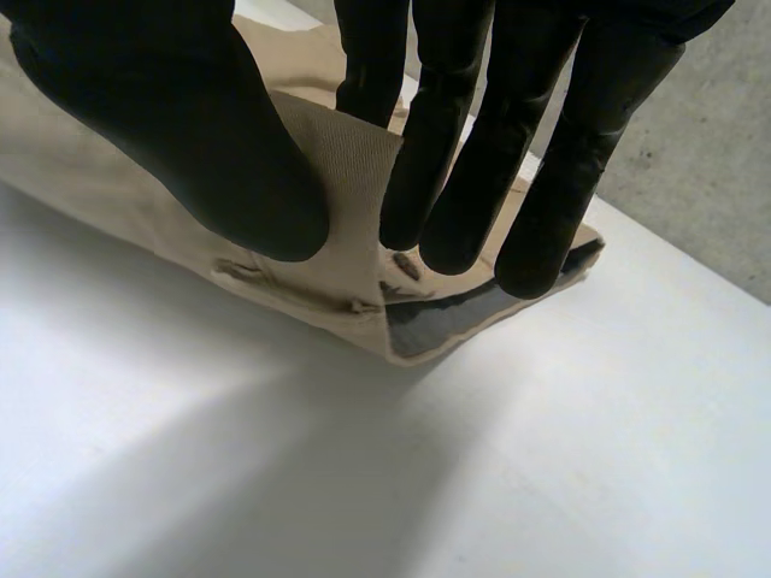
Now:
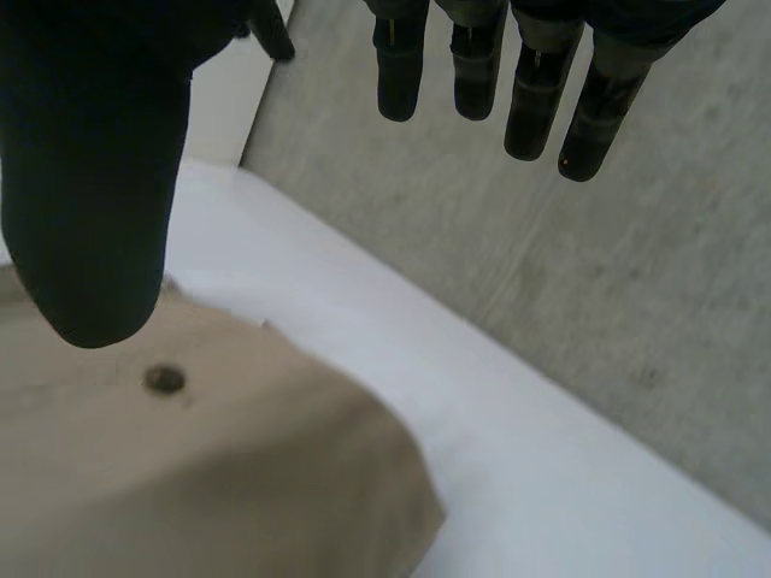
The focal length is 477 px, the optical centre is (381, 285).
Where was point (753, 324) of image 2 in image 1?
[747, 96]
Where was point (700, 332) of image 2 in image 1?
[697, 110]
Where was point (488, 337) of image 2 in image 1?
hidden
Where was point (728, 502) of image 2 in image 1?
[700, 260]
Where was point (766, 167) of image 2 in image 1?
out of view
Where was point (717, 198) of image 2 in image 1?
out of view
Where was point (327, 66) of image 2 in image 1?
out of view
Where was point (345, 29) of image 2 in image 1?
out of view
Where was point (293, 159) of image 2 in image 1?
out of view
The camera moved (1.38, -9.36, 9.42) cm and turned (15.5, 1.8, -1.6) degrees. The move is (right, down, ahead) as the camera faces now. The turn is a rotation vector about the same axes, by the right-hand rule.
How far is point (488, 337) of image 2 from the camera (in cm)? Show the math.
Same point in image 1: hidden, so can't triangulate
Estimated depth ≈ 66.0 cm
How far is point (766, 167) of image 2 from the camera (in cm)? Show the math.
Same point in image 1: out of view, so can't triangulate
Estimated depth ≈ 48.5 cm
